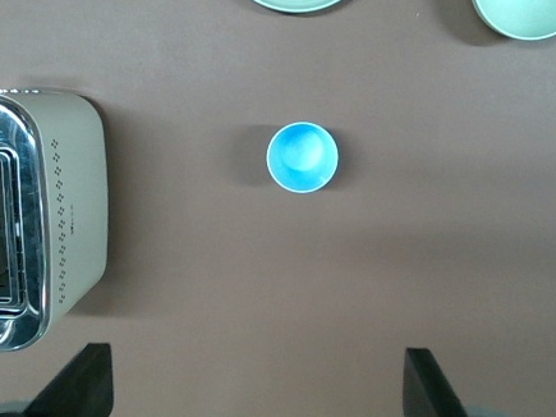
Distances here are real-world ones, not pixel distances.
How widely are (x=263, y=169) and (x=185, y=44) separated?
179mm

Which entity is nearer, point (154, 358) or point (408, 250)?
point (408, 250)

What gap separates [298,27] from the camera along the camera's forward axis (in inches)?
22.98

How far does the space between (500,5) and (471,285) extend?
1.149 feet

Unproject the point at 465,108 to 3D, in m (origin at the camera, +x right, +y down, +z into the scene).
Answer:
(0.231, -0.124, 0.599)

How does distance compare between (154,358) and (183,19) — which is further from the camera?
(154,358)

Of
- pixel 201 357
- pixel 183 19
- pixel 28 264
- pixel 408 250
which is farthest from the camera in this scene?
pixel 201 357

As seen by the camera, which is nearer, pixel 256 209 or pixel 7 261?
pixel 7 261

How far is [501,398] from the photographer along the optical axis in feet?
2.25

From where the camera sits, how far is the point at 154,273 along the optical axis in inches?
25.94

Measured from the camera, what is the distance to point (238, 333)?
67.5 cm

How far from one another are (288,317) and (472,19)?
0.44 m

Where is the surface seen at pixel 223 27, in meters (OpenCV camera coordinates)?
(-0.066, -0.217, 0.586)

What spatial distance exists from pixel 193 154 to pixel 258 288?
19.5cm

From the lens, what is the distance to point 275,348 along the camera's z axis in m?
0.68

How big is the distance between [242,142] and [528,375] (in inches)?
19.73

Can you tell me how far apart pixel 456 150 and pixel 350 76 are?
0.16m

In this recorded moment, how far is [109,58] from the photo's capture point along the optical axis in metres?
0.60

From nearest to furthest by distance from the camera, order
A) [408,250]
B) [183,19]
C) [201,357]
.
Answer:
[183,19] < [408,250] < [201,357]

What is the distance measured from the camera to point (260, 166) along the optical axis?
62.4 cm

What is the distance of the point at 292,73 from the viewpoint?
59.7cm

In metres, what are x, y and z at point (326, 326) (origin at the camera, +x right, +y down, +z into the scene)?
(0.065, 0.158, 0.669)

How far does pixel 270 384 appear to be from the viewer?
27.20 inches
